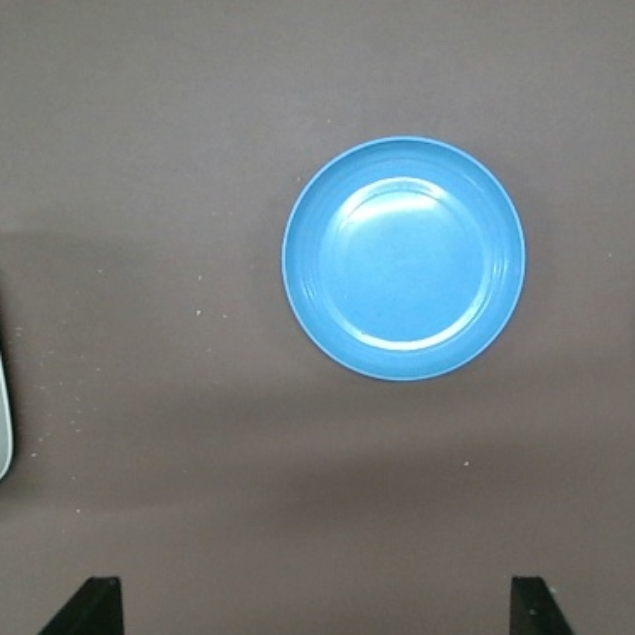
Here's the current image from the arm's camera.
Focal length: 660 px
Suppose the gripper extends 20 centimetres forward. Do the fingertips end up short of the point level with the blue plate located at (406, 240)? yep
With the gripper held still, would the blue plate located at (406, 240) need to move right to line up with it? nope
